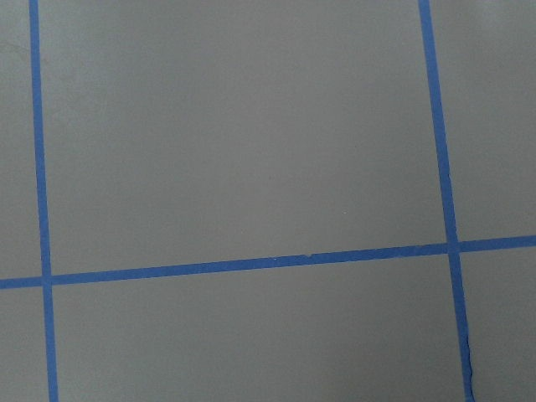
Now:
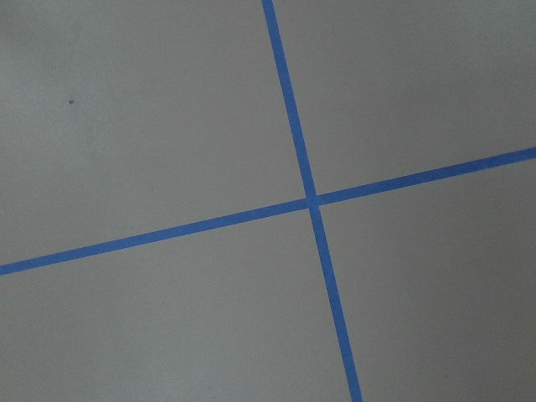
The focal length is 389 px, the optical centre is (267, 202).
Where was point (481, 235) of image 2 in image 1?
[188, 335]
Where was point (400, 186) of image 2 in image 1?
[124, 278]
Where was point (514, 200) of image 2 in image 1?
[221, 306]
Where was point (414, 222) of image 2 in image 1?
[131, 313]
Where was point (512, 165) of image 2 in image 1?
[223, 273]
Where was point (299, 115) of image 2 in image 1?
[46, 199]
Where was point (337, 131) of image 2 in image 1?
[77, 218]
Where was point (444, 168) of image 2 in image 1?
[164, 267]
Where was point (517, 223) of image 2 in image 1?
[221, 328]
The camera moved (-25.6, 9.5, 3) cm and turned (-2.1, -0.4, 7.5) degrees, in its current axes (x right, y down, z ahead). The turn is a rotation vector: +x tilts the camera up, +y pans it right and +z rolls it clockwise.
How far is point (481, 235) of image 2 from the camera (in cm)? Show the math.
In image 1: (188, 335)
Lens distortion: small
Corrected for the turn = (188, 335) rotated by (2.1, 0.4, -7.5) degrees = (209, 328)
Parallax in x = 209 − 481 = -272 px
Pixels from centre = 209 − 267 = -58 px
Depth = (focal length × move right − pixels from centre × move ahead) ÷ parallax = (389 × (-25.6) − (-58) × 3) ÷ (-272) = (-9958.4 − (-174)) ÷ (-272) = -9784.4 ÷ (-272) = 36.0 cm
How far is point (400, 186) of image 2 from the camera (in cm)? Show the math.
In image 1: (124, 278)
Lens distortion: small
Corrected for the turn = (124, 278) rotated by (2.1, 0.4, -7.5) degrees = (138, 281)
Parallax in x = 138 − 400 = -262 px
Pixels from centre = 138 − 267 = -129 px
Depth = (focal length × move right − pixels from centre × move ahead) ÷ parallax = (389 × (-25.6) − (-129) × 3) ÷ (-262) = (-9958.4 − (-387)) ÷ (-262) = -9571.4 ÷ (-262) = 36.5 cm
